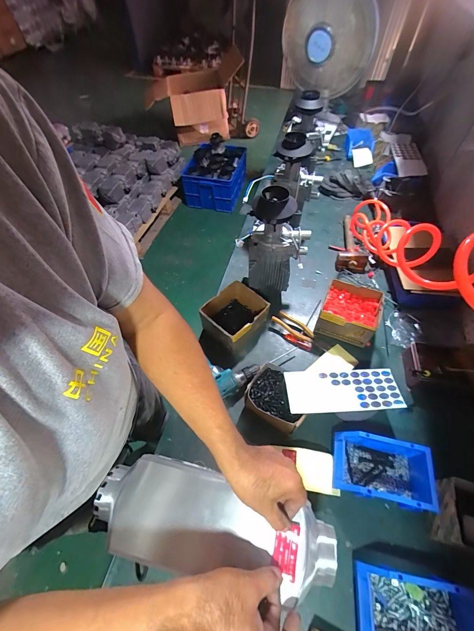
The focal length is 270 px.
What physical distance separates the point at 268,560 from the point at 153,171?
100.34 inches

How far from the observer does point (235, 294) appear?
2.719 feet

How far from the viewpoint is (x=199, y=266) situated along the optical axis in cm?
208.8

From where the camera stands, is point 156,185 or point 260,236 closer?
point 260,236

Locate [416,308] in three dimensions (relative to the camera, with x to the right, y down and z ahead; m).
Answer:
(0.555, -0.021, 0.848)

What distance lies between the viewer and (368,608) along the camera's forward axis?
1.537 ft

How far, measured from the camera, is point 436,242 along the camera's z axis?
1.594ft

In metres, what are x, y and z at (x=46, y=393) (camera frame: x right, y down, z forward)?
(-0.157, 0.064, 0.226)

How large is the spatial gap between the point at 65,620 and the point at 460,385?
2.731 feet

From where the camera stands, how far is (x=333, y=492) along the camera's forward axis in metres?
0.578

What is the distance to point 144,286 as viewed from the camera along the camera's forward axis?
339mm

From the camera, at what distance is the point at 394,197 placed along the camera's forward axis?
1077 millimetres

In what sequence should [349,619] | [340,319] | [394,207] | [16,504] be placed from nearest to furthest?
[16,504] → [349,619] → [340,319] → [394,207]

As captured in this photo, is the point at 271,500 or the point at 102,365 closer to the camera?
the point at 102,365

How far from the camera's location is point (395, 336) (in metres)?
0.804

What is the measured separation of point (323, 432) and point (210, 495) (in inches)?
13.50

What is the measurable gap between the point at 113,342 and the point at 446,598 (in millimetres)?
729

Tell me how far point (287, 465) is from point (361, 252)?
2.793ft

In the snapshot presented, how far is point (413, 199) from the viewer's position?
110.5 cm

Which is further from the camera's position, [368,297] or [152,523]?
[368,297]

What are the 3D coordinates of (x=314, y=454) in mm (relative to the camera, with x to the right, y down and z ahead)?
(169, 306, 602)

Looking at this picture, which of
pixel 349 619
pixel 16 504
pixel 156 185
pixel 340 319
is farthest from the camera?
pixel 156 185

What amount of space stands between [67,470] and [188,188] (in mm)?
2275
